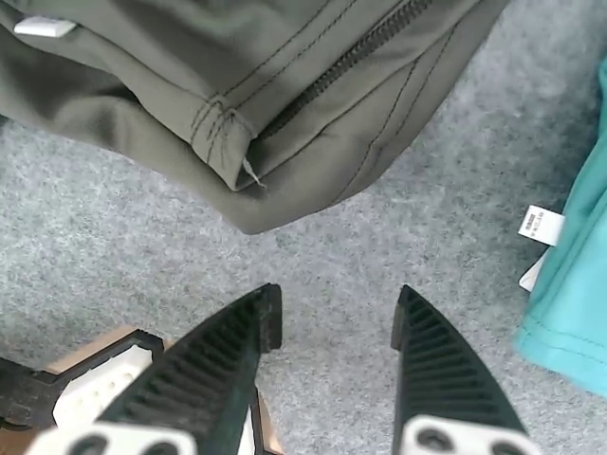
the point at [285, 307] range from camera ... 22 cm
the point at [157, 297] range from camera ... 22 cm
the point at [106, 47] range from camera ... 15 cm
